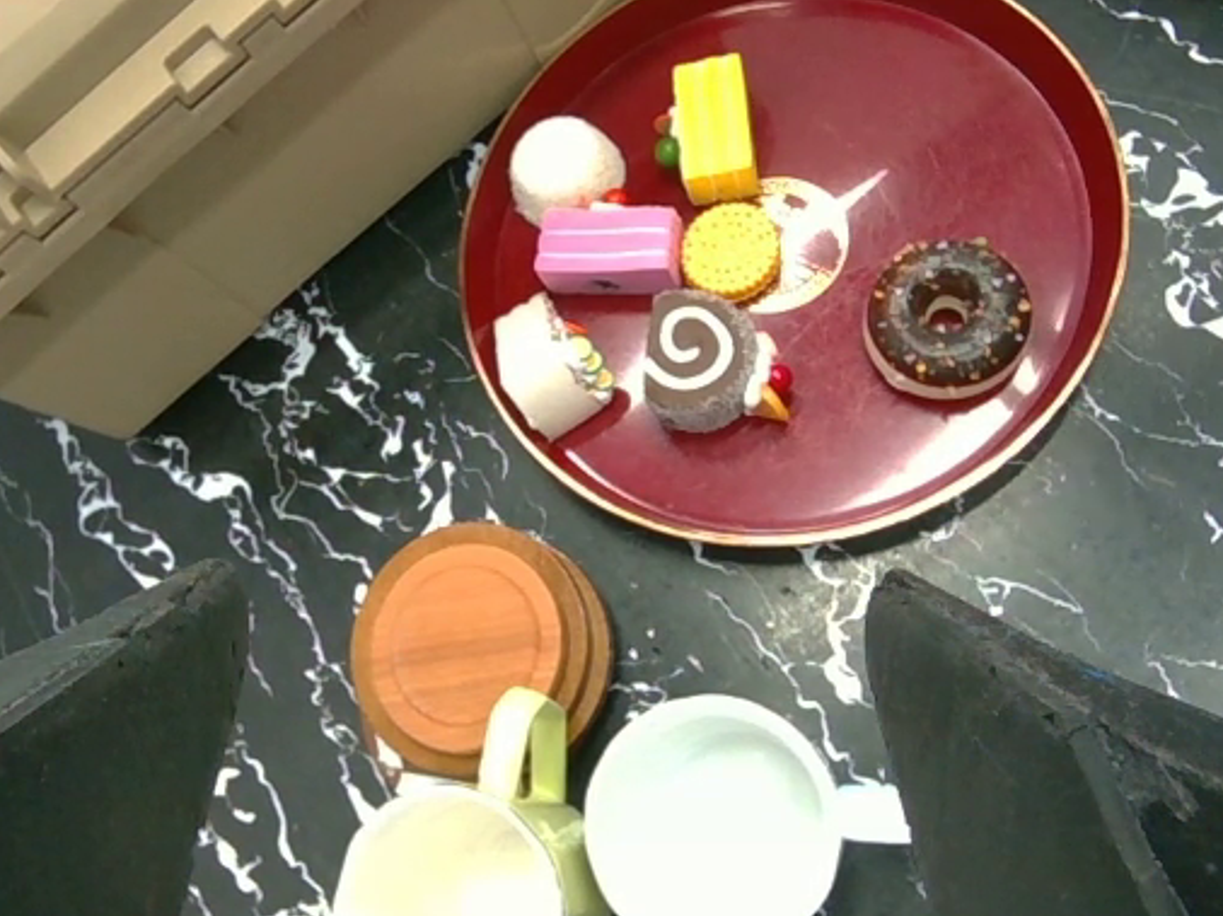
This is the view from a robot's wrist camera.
[INFO] estimated depth of the pink cake slice: 491 millimetres
[INFO] estimated depth of the pale yellow mug: 354 millimetres
[INFO] the pink cake slice width: 41 millimetres
[INFO] true length of the pink cake slice: 67 millimetres
[INFO] est. distance the pale yellow mug at (470, 909) to the pink cake slice at (605, 245): 293 millimetres
